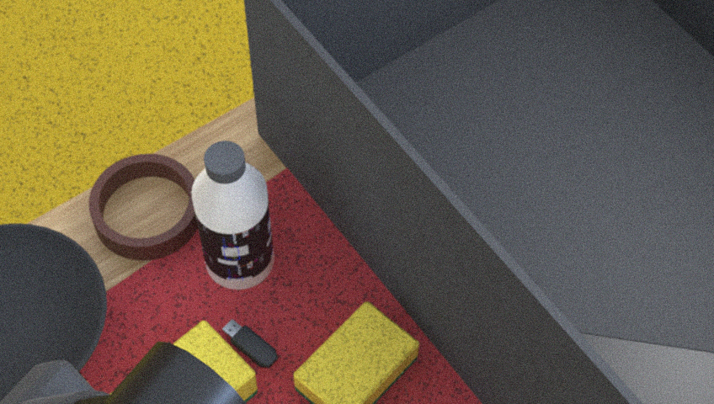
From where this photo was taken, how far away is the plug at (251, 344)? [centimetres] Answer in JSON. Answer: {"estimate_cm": 99.7}
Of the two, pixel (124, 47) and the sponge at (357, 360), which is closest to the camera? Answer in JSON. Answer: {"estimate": "sponge at (357, 360)"}
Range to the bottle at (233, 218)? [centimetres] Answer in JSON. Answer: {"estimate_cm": 93.9}
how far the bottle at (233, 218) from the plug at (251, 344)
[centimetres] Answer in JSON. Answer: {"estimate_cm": 11.7}
